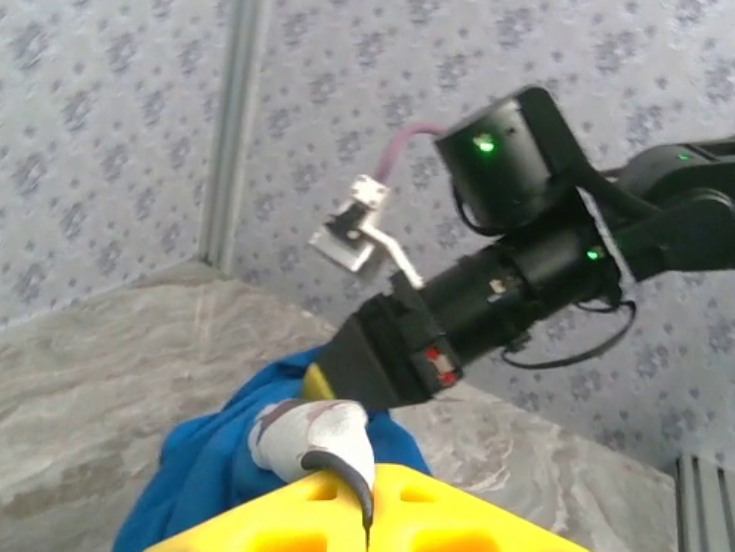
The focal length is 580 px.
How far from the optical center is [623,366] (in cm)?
72.8

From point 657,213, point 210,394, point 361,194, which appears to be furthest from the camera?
point 210,394

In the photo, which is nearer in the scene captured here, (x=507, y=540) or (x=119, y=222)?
(x=507, y=540)

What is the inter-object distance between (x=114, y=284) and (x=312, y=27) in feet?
1.436

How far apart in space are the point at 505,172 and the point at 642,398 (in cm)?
54.2

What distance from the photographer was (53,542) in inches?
16.29

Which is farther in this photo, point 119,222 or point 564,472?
point 119,222

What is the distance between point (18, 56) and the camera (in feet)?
1.806

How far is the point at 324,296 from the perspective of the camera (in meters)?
0.891

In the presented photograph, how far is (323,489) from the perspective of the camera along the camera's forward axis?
0.081m

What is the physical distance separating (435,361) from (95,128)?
54.4 centimetres

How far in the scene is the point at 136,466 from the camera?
49.5cm

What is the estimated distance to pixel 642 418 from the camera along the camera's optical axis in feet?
2.407

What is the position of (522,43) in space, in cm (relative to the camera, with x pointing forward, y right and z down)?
(67.8, 18.0, -27.0)

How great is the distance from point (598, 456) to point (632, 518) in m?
0.091

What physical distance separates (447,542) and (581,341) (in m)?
0.723

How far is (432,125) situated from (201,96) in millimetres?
324

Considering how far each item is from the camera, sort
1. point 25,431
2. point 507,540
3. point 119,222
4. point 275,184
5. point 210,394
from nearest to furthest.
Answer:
point 507,540
point 25,431
point 210,394
point 119,222
point 275,184

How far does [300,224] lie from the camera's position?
87.3 cm

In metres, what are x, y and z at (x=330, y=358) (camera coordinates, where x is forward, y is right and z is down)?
(0.330, -0.021, 0.047)

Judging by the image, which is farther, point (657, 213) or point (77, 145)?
point (77, 145)

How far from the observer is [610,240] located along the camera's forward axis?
30.3cm

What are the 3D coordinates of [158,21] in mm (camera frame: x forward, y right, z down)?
(688, -249, -304)
